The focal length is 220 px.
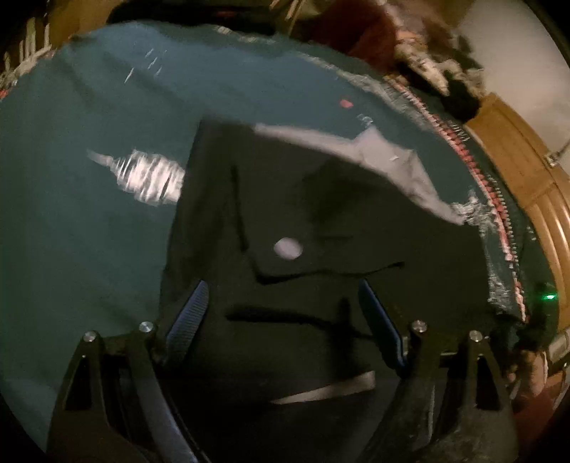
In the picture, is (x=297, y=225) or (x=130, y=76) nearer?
(x=297, y=225)

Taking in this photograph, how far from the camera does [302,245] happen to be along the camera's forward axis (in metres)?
0.133

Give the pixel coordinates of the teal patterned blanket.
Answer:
(89, 214)

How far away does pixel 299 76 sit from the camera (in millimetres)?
341

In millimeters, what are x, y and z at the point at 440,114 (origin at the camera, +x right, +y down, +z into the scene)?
(790, -556, 760)

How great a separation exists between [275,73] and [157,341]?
1.276ft

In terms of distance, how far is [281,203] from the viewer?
5.64 inches

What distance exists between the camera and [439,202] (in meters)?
0.296

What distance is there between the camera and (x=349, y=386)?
104mm

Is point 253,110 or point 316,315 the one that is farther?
point 253,110

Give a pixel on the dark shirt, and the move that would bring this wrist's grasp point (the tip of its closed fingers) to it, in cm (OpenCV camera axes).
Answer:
[303,221], offset (1.5, -3.9, 1.2)

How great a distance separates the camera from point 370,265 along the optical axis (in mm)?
150

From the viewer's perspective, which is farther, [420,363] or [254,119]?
[254,119]

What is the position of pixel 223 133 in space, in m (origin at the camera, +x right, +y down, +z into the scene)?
(-0.045, -0.075, 0.160)

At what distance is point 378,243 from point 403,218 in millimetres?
59

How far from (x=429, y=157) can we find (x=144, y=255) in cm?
52.4

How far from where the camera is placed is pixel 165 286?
0.333 ft

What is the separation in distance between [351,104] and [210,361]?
17.19 inches

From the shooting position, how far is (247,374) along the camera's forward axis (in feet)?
0.307
